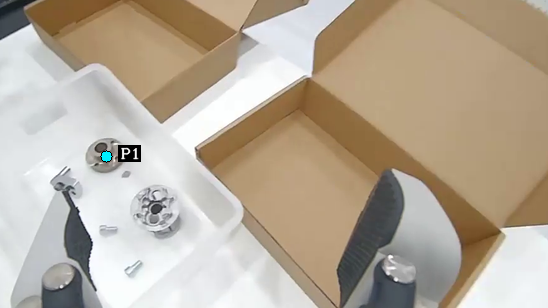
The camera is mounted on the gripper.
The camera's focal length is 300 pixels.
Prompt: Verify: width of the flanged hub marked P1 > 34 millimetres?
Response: Yes

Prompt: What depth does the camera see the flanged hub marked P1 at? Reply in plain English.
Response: It's about 422 millimetres away.

